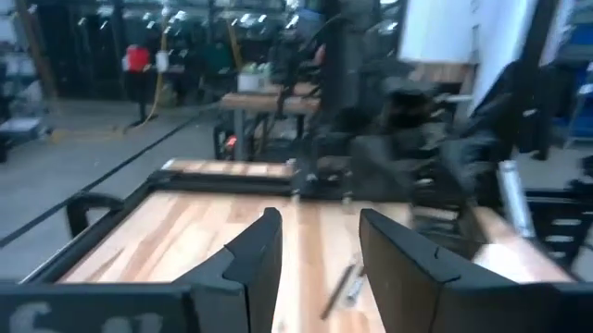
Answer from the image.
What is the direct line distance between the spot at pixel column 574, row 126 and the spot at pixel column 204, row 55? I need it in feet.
Estimated: 14ft.
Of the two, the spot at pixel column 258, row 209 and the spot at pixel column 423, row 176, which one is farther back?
The spot at pixel column 258, row 209, by depth.
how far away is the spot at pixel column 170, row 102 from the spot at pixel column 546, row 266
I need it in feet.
My estimate is 15ft.
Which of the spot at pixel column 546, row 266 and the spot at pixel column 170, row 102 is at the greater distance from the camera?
The spot at pixel column 170, row 102 is deeper.
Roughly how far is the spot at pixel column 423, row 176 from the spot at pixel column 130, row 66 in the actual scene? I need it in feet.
Around 13ft.
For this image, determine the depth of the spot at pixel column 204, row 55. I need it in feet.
Maybe 12ft.
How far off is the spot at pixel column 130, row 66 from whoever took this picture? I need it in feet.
Estimated at 12ft.
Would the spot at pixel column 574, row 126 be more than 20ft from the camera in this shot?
No
